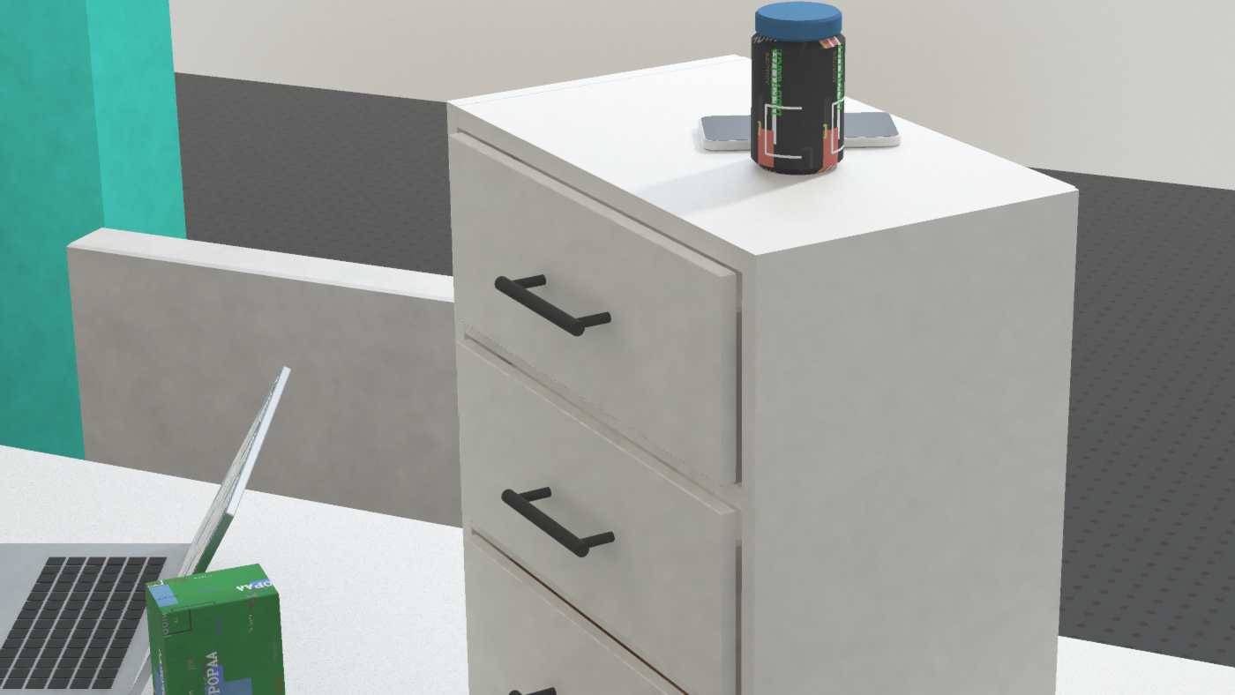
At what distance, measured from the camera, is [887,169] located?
194.2cm

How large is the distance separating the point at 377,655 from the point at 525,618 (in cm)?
28.8

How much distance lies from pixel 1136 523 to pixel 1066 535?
0.444ft

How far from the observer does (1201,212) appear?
6278 millimetres

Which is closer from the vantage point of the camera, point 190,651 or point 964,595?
point 964,595

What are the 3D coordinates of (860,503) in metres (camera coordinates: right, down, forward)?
(0.166, 0.106, 1.875)

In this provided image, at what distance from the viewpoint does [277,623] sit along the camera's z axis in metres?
2.173

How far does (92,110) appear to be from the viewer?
471.5cm

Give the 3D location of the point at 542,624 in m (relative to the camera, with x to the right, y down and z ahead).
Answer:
(-0.058, 0.215, 2.128)

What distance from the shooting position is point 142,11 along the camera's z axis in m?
4.801

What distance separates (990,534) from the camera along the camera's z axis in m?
1.944

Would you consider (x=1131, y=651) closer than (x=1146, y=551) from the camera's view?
Yes

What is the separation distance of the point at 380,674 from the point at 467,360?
35.4 centimetres

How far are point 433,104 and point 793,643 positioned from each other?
5.457m

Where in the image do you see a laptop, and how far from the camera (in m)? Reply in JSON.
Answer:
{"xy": [101, 594], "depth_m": 2.494}

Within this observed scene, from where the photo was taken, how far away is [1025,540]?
6.442ft

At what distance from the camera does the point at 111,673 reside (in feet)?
7.704
